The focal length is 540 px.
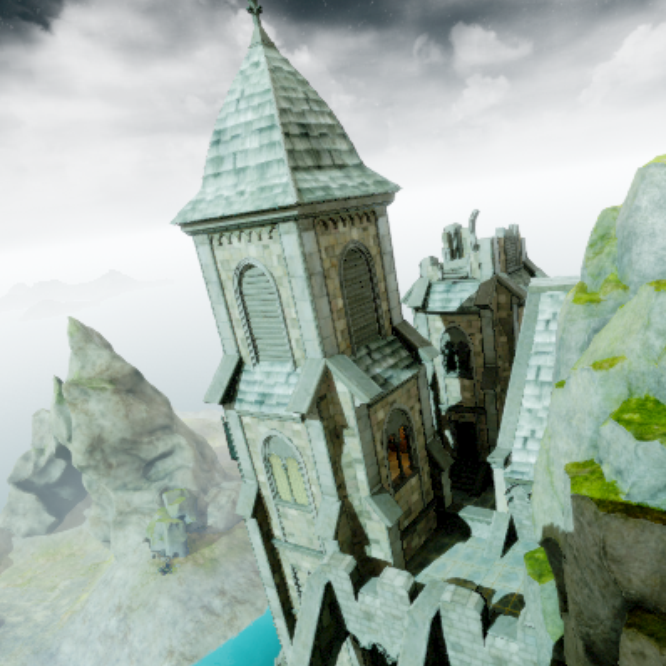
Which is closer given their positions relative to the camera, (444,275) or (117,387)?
(444,275)

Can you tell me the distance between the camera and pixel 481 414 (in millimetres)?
30611

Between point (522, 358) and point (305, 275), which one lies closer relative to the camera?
point (305, 275)

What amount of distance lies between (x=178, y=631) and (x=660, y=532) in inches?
2430

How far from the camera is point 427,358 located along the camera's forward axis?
66.6 feet

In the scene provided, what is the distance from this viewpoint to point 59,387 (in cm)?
7736

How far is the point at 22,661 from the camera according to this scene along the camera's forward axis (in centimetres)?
5831

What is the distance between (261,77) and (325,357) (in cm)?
897

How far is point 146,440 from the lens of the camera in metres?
72.4

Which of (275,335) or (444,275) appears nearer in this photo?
(275,335)

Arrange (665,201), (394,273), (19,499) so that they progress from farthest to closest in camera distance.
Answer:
1. (19,499)
2. (394,273)
3. (665,201)

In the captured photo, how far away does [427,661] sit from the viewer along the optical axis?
49.3 ft

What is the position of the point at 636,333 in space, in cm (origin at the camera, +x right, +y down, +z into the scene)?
(539, 0, 896)

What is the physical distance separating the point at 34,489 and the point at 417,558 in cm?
7905

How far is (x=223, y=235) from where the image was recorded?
1925 centimetres

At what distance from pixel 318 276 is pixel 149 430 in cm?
6169

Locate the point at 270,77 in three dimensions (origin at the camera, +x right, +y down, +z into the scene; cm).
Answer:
(-180, -780, 1831)

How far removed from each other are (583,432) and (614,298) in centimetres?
354

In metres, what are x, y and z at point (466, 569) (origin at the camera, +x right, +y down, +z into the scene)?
(5.09, 9.10, 19.15)

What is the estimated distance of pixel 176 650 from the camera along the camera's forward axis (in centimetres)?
5586

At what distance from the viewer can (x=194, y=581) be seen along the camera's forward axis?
61.3m

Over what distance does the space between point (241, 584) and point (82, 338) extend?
120 ft

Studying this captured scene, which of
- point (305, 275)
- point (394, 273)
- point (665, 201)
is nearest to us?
point (665, 201)
